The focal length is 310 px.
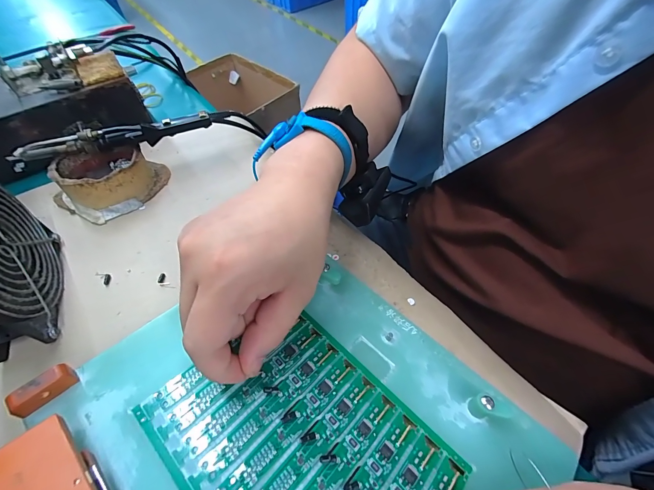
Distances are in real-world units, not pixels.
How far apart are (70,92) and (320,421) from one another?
41.5 centimetres

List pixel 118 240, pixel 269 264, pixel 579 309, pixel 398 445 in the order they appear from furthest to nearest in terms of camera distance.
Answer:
pixel 118 240, pixel 579 309, pixel 398 445, pixel 269 264

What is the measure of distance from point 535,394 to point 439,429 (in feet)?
0.312

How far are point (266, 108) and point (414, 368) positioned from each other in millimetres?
1056

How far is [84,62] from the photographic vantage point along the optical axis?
1.189 feet

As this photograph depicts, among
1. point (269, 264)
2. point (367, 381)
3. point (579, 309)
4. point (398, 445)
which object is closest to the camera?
point (269, 264)

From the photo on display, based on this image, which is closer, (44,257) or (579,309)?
(579,309)

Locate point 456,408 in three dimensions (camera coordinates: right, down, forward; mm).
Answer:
(85, 107, 204)

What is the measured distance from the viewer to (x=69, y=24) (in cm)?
62.5

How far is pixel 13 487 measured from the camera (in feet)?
0.464

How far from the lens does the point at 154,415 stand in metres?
0.185

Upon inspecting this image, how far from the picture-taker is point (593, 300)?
8.91 inches

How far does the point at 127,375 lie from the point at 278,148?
0.628ft

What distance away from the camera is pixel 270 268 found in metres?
0.165

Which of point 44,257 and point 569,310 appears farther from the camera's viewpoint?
point 44,257

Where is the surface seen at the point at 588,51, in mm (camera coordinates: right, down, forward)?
(140, -104, 167)

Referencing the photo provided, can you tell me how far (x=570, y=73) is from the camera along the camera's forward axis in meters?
0.177

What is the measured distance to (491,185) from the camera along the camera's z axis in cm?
25.6

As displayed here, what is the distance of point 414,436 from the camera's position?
19.1 cm

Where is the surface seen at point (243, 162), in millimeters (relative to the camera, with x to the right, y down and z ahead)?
(-98, -97, 367)

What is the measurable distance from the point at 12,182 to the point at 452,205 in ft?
1.608

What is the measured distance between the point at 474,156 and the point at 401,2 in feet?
0.479

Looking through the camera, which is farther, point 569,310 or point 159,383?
point 569,310
